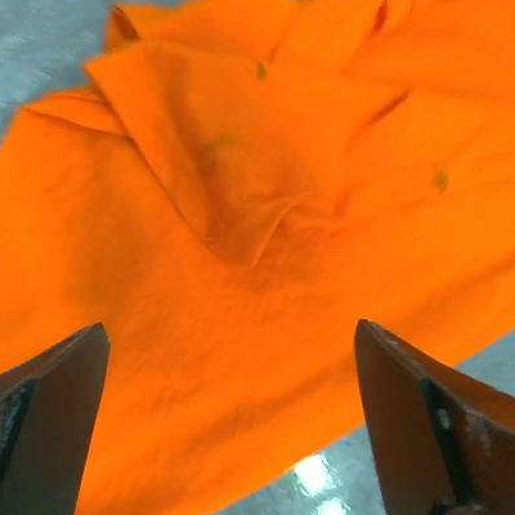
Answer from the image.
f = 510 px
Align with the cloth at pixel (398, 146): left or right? Right for the cloth at pixel (398, 146).
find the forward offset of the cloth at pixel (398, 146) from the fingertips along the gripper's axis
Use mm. It's 162 mm.
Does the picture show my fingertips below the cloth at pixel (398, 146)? Yes.
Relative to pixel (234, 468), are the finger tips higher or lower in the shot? The finger tips are higher in the shot.
